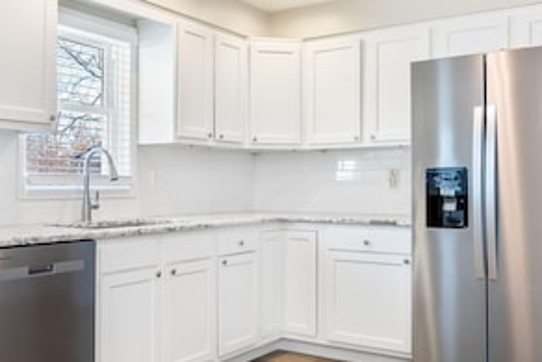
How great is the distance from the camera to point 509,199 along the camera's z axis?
3.44 metres

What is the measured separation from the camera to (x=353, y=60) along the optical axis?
453 cm

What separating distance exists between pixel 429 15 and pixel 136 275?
2.55 metres

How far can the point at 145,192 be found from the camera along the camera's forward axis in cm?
408

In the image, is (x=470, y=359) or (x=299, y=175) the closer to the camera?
(x=470, y=359)

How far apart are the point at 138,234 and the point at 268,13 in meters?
2.50

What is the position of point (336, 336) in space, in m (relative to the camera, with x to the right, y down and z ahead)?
(0.41, 0.99, 4.17)

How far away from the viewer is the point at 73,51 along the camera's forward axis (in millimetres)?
3633

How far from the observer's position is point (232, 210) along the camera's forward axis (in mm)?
4882

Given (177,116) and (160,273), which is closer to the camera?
(160,273)

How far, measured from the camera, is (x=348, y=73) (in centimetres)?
455

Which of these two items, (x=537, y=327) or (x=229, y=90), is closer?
(x=537, y=327)

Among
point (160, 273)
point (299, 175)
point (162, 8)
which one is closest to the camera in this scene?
point (160, 273)

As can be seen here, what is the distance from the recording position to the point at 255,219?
4.04 meters

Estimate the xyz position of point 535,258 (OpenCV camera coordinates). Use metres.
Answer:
(1.32, 0.40, 3.38)

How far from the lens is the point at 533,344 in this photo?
3398 mm

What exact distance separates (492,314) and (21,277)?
238cm

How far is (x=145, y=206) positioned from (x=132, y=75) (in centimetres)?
82

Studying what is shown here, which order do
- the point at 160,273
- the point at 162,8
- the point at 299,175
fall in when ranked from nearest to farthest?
the point at 160,273
the point at 162,8
the point at 299,175

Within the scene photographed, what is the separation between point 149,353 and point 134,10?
74.9 inches

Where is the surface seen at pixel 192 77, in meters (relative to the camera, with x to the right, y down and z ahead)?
(-0.50, -0.65, 4.11)

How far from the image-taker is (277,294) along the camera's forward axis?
14.1 feet

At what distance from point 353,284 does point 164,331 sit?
1331mm
